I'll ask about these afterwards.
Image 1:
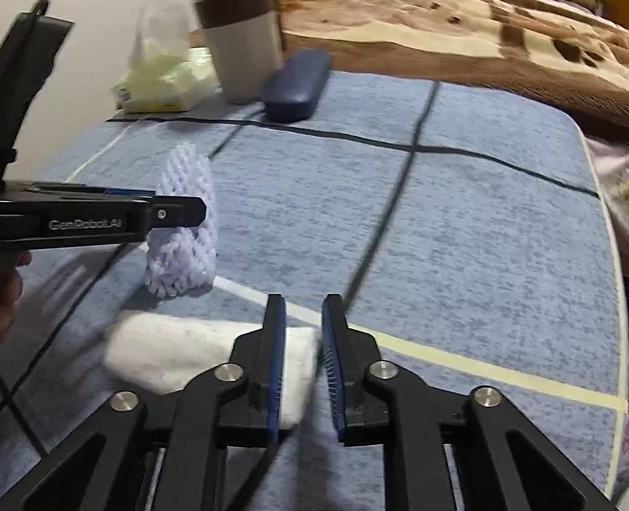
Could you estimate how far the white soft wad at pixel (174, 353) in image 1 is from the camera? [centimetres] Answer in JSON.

{"result_cm": 13.9}

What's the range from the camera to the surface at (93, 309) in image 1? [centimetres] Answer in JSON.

{"result_cm": 18.3}

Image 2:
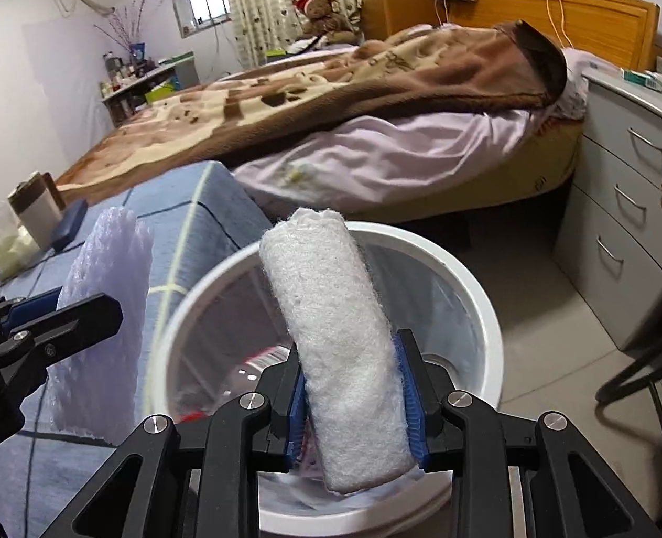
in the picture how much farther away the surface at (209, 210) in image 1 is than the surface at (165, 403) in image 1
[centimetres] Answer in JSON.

{"result_cm": 12.8}

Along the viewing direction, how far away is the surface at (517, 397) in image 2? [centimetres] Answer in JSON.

{"result_cm": 57.0}

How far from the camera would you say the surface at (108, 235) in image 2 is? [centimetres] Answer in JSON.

{"result_cm": 11.7}

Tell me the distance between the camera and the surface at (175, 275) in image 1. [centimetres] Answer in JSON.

{"result_cm": 17.8}

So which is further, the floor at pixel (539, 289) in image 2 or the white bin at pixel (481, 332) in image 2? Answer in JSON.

{"result": "floor"}

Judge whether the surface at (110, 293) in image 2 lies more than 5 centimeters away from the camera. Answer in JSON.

{"result": true}

